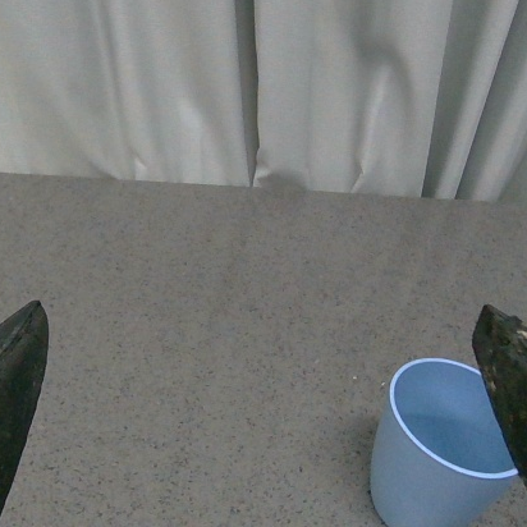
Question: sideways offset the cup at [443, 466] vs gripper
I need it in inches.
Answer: Estimate: 4.3in to the right.

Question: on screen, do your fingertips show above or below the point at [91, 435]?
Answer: The fingertips appear above the point at [91, 435] in the photo.

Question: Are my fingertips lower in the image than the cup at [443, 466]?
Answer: No.

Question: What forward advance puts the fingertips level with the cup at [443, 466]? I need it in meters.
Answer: Around 0.086m forward.

